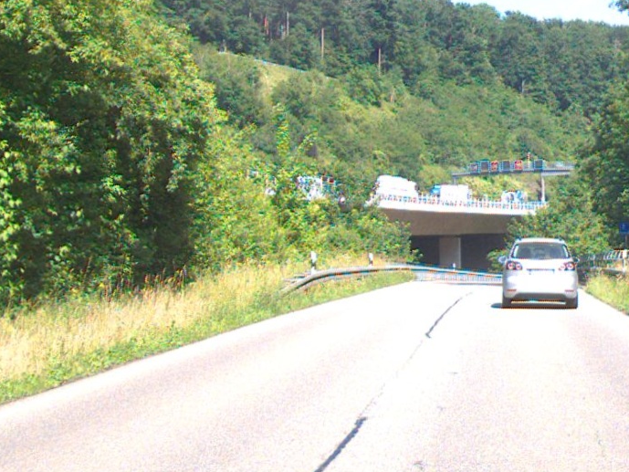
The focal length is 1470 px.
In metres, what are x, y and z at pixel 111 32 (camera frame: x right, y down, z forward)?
(-3.14, -3.05, 23.92)

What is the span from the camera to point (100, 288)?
25.8 m

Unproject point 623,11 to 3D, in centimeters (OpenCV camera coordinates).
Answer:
(1378, -966, 6516)

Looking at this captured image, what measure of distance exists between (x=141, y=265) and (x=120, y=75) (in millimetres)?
4543

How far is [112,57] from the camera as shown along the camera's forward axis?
22.2 m

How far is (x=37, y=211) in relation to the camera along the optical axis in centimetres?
2171

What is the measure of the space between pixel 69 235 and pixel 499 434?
13.9 m

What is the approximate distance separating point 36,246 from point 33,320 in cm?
191

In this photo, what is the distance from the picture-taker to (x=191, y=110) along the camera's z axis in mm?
25879

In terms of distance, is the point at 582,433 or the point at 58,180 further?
the point at 58,180

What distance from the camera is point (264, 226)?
158 ft

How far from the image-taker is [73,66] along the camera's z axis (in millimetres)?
23130

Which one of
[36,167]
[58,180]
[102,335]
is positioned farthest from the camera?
[58,180]

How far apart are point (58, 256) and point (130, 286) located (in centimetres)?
326

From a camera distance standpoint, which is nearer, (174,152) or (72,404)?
(72,404)

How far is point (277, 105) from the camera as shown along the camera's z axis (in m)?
63.6

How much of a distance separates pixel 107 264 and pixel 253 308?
4444 millimetres

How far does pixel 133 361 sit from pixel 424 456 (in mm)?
8833

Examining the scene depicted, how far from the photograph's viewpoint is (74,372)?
17.1 meters

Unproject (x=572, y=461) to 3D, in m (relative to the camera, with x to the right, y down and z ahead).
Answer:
(1.78, 1.50, 10.10)

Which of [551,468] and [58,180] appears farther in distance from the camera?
[58,180]

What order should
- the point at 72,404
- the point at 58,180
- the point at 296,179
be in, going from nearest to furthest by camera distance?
the point at 72,404 → the point at 58,180 → the point at 296,179

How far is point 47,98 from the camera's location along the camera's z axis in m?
22.4
